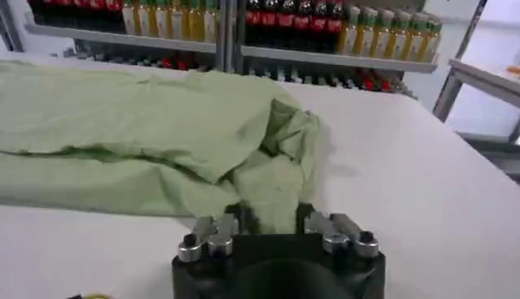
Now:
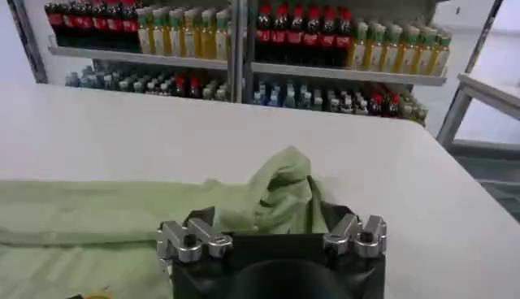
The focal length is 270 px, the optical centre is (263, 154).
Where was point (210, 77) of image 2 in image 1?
[198, 62]
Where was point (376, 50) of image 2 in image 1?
[368, 35]
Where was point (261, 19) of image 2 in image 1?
[251, 0]
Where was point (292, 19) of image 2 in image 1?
[283, 1]
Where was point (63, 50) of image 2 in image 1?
[42, 29]
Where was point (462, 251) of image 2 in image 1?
[462, 212]
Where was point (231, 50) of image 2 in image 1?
[221, 32]
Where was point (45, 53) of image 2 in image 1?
[22, 31]
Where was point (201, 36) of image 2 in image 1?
[188, 16]
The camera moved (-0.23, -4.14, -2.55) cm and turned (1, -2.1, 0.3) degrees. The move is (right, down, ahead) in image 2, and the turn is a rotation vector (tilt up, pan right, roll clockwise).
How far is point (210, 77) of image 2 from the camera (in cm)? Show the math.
Same point in image 1: (198, 62)
Lens distortion: small
Corrected for the turn = (198, 62) rotated by (-1, 2.1, -0.3) degrees = (208, 68)
Shift in y = 68 - 77 = -9 px, too small to triangulate
Depth ≈ 147.2 cm
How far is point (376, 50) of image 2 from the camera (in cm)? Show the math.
Same point in image 1: (368, 35)
Lens distortion: small
Corrected for the turn = (368, 35) rotated by (-1, 2.1, -0.3) degrees = (378, 38)
Shift in y = 38 - 50 = -12 px
Pixels from centre = 38 - 154 = -116 px
Depth = (focal length × move down - pixels from centre × move ahead) / shift = (270 × (-4.14) - (-116) × (-2.55)) / (-12) = (-1117.8 - 295.8) / (-12) = -1413.6 / (-12) = 117.8 cm
